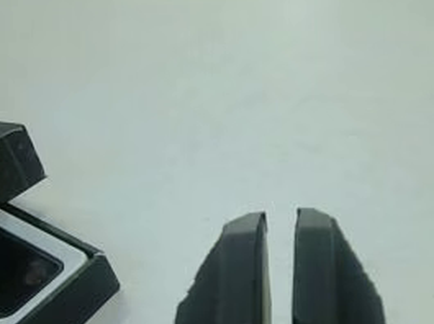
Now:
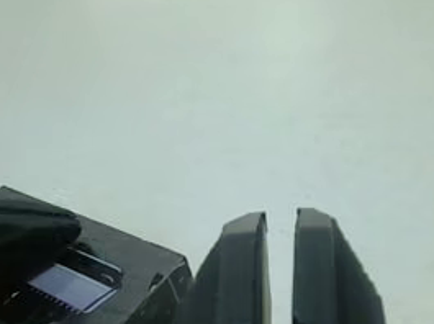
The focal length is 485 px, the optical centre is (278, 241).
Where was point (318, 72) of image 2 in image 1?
[308, 46]
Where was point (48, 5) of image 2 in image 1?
out of view
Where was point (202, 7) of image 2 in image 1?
out of view
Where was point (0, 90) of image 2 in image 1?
out of view
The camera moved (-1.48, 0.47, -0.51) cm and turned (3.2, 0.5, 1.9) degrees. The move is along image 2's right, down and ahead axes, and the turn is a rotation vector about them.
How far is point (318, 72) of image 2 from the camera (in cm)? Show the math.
Same point in image 1: (308, 46)
Lens distortion: small
With the camera's turn undone = (308, 46) rotated by (-3.2, -0.5, -1.9) degrees = (297, 76)
Disparity in x = 297 - 318 = -21 px
Pixels from centre = 297 - 278 = 19 px
Depth = (focal length * move right - pixels from centre * move ahead) / disparity = (485 * (-1.48) - 19 * (-0.51)) / (-21) = (-717.8 - (-9.69)) / (-21) = -708.11 / (-21) = 33.7 cm
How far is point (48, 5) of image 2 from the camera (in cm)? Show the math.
Same point in image 1: out of view, so can't triangulate
Estimated depth ≈ 52.8 cm
